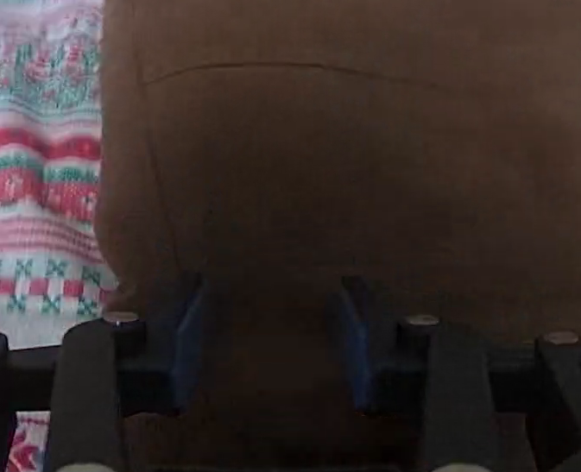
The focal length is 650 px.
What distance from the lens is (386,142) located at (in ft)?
0.611

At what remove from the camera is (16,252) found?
183 millimetres

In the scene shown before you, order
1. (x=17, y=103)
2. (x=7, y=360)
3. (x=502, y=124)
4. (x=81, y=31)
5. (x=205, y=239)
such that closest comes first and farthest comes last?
(x=7, y=360) → (x=205, y=239) → (x=502, y=124) → (x=17, y=103) → (x=81, y=31)

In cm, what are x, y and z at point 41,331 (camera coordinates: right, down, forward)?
(-6.6, 2.7, 16.2)

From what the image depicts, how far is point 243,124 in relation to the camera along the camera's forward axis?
0.185m

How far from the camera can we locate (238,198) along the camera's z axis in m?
0.171

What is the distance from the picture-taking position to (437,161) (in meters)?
0.184

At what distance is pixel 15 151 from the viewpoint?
0.216 m

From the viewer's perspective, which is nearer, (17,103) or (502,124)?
(502,124)

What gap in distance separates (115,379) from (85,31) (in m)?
0.248

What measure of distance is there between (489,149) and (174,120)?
9.5cm

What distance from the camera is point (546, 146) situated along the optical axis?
0.624 feet

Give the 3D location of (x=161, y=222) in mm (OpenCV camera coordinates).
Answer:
(-33, -3, 164)

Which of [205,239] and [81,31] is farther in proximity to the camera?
[81,31]

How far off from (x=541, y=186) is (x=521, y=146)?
0.054 feet

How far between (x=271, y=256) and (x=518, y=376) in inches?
3.08

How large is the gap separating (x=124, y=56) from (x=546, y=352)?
16.8 centimetres

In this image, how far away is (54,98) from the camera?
24.5 cm

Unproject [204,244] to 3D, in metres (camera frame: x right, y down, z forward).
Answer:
(-0.022, 0.002, 0.161)

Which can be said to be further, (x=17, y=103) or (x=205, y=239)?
(x=17, y=103)

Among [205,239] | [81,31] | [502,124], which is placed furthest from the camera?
[81,31]

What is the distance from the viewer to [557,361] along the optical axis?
90 mm

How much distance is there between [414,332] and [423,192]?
0.076 m
